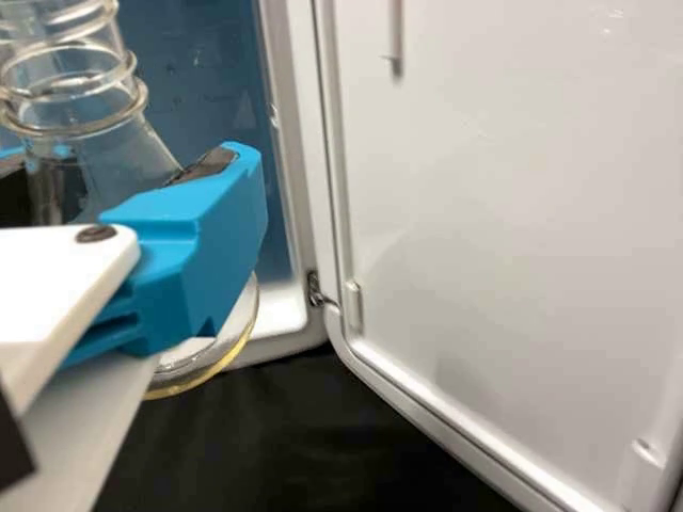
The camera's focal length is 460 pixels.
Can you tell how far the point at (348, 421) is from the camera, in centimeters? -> About 32.2cm
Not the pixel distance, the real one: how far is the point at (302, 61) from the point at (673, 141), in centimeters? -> About 19.6cm
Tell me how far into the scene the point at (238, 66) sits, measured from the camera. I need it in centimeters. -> About 45.3cm
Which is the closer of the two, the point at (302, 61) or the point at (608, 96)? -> The point at (608, 96)
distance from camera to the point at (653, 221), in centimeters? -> About 15.3cm
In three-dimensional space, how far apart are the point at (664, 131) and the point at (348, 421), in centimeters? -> About 25.2cm
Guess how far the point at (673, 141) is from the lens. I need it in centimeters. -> About 14.1cm
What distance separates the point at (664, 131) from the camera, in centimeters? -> About 14.2cm
